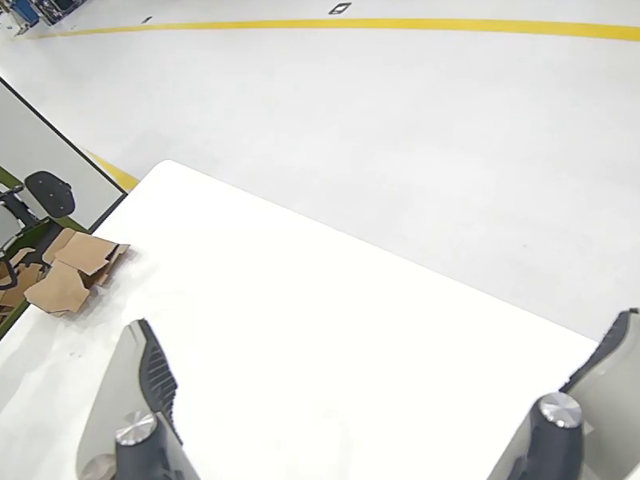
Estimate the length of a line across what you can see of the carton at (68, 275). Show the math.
Real span ≈ 14.0 cm
Edge pixels: (44, 311), (95, 237)
Span in pixels = √((95 - 44)² + (311 - 237)²) = 90 px
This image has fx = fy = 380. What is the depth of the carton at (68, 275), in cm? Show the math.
Depth = focal length × real span / span in pixels = 380 × 14.0 / 90 = 59.1 cm
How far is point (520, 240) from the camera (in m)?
1.098
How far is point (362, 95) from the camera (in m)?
1.700
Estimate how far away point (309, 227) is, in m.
0.501
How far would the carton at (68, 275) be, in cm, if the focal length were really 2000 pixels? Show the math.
Depth = focal length × real span / span in pixels = 2000 × 14.0 / 90 = 311.1 cm
